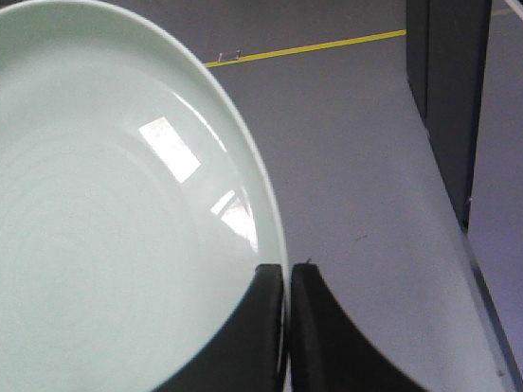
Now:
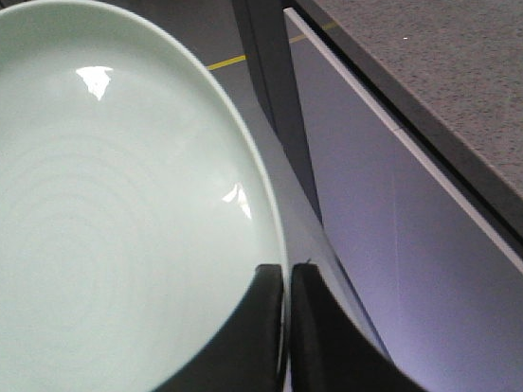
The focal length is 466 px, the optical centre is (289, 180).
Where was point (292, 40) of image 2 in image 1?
[498, 23]
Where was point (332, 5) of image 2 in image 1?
out of view
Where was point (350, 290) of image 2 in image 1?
[484, 306]
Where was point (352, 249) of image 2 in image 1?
[511, 269]
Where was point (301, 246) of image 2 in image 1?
[434, 245]
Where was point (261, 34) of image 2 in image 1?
[441, 10]
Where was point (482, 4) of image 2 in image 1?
out of view
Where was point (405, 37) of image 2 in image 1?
out of view
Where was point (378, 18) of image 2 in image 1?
out of view
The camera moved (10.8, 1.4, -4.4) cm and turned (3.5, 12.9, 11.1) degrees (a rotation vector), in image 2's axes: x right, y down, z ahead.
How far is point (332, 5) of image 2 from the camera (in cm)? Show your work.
Match in image 1: out of view, so can't triangulate
Depth ≈ 68.9 cm
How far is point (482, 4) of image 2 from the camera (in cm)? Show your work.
Match in image 1: out of view, so can't triangulate
Depth ≈ 59.6 cm
